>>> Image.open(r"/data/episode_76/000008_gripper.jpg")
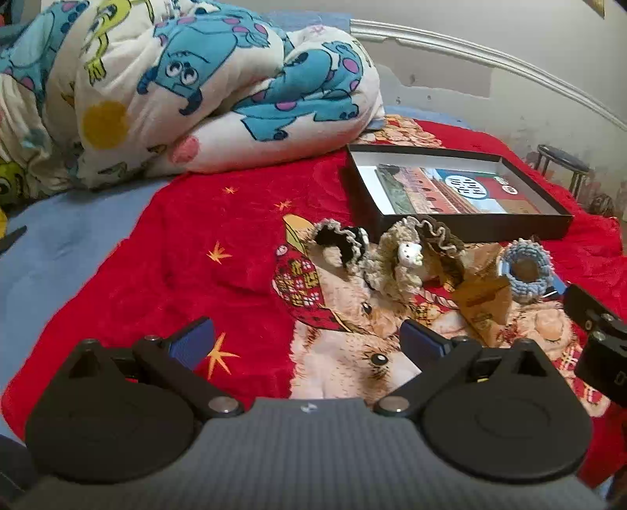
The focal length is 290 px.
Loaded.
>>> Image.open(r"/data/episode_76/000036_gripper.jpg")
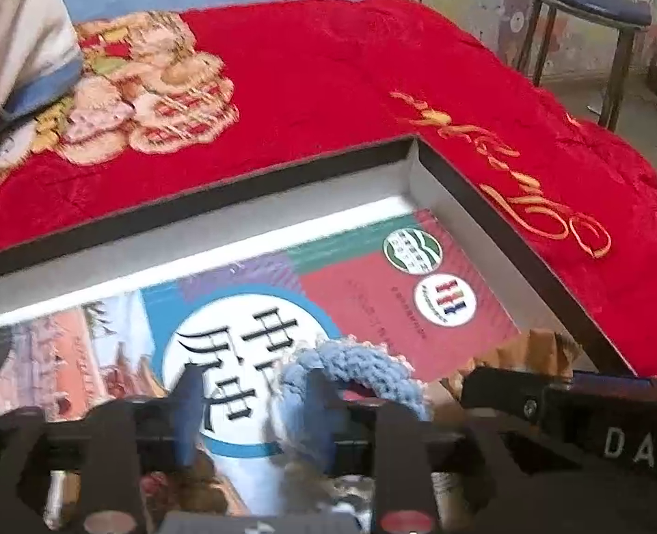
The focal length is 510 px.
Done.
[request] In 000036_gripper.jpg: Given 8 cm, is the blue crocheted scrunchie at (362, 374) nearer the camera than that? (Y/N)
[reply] N
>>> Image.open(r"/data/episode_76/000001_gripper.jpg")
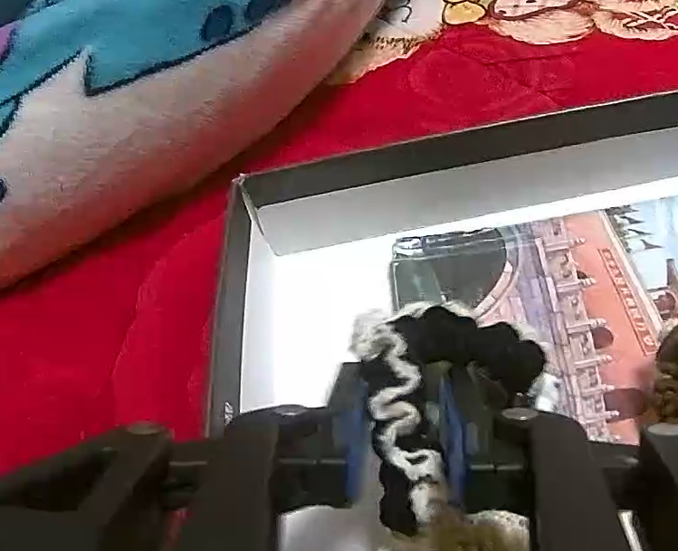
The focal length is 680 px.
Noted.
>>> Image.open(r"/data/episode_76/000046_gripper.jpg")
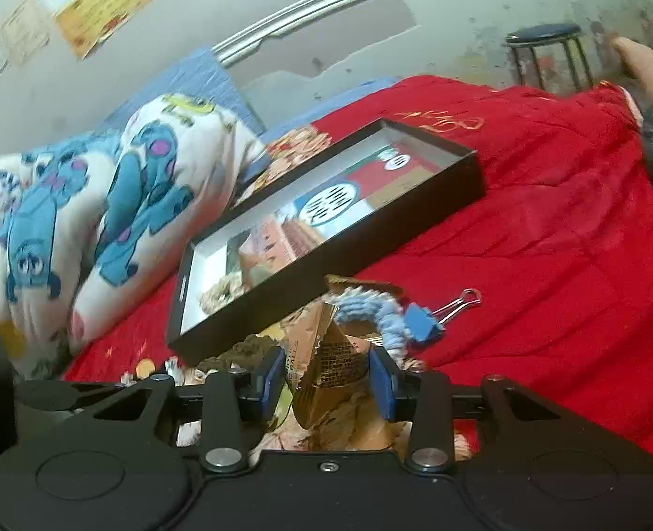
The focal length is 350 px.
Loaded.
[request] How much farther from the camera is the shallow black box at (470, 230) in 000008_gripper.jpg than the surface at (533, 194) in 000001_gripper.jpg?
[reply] 7 cm
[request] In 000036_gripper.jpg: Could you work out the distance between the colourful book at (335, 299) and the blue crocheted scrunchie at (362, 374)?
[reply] 8 cm
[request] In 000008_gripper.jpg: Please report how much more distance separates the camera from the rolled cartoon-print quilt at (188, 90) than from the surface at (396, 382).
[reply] 20 cm
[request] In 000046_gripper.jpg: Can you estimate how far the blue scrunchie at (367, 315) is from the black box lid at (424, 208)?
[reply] 12 cm
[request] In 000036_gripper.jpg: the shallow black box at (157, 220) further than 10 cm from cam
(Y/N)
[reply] Y
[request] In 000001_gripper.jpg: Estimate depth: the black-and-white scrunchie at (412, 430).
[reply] 14 cm
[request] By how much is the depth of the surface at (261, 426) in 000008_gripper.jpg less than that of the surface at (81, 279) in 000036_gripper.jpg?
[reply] 17 cm
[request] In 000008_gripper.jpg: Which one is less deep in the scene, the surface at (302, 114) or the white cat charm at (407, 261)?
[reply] The white cat charm at (407, 261)
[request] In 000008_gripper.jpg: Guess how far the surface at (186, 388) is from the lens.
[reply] 6 cm
